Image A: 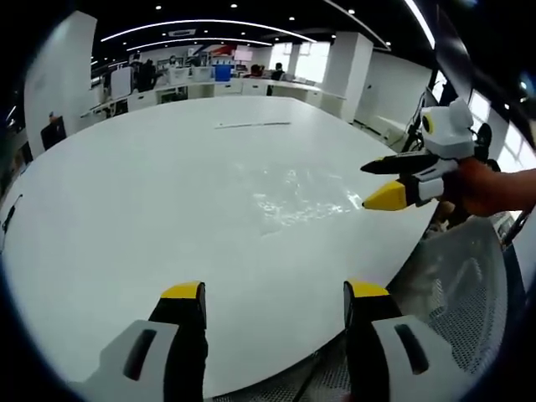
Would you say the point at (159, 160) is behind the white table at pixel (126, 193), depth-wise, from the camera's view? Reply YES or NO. YES
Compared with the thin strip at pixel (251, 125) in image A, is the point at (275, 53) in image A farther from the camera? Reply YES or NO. YES
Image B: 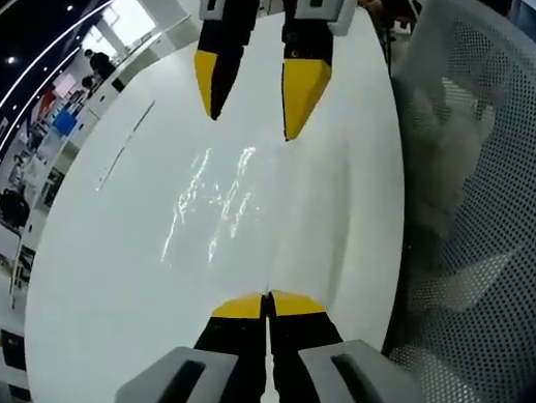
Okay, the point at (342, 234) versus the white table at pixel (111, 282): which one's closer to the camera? the point at (342, 234)
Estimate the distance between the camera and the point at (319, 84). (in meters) 0.106m
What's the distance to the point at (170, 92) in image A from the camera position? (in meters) 2.728m
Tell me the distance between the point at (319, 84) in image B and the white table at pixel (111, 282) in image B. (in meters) 0.380m
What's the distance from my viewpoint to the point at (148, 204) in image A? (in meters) 0.247m
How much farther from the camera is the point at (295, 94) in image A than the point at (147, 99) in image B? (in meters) 2.063m
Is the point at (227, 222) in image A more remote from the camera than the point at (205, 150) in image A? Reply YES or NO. NO
